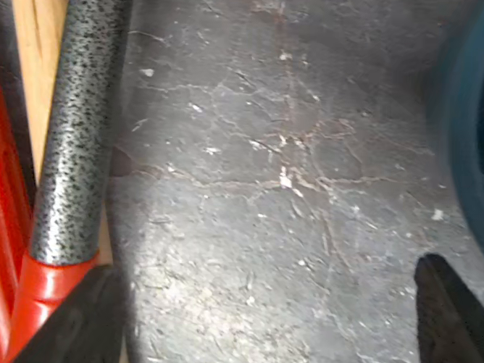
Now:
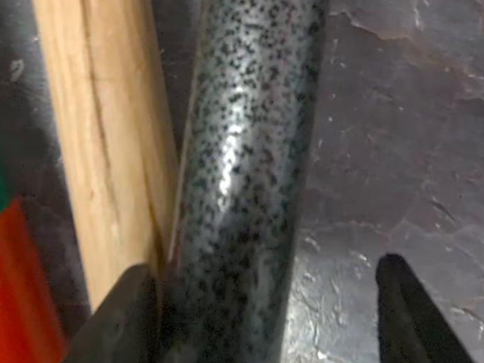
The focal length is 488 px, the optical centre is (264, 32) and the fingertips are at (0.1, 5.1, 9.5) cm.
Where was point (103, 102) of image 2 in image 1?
out of view
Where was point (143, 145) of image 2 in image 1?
[56, 17]
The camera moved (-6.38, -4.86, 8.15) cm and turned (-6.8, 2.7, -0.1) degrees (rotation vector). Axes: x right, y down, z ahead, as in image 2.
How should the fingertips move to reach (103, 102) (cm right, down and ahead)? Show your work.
Same point in image 1: out of view, so can't triangulate
Depth by eye: about 9.6 cm
Right of the camera = (x - centre x) * depth / focal length = (103 - 264) * 9.6 / 488 = -3.2 cm
Down from the camera = (y - centre y) * depth / focal length = (102 - 32) * 9.6 / 488 = 1.4 cm
Offset = (right, down, depth) - fingertips = (-3.2, 1.4, 9.6) - (0.1, 5.1, 9.5) = (-3.3, -3.7, 0.1) cm
Between the fingers? no
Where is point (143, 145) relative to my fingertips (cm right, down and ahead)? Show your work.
Same point in image 1: (56, 17)
Lens distortion: small
With the camera's turn undone = (56, 17) rotated by (6.8, -2.7, 0.1) degrees = (26, -43)
Parallax in y = -43 - 145 = -188 px
Pixels from centre = -43 - 32 = -75 px
Depth = (focal length * move down - pixels from centre * move ahead) / parallax = (488 * (-4.86) - (-75) * 8.15) / (-188) = (-2371.68 - (-611.25)) / (-188) = -1760.43 / (-188) = 9.4 cm
Right of the camera: about -2.3 cm
Down from the camera: about 2.0 cm
Offset = (right, down, depth) - fingertips = (-2.3, 2.0, 9.4) - (0.1, 5.1, 9.5) = (-2.4, -3.1, -0.1) cm
Between the fingers? no
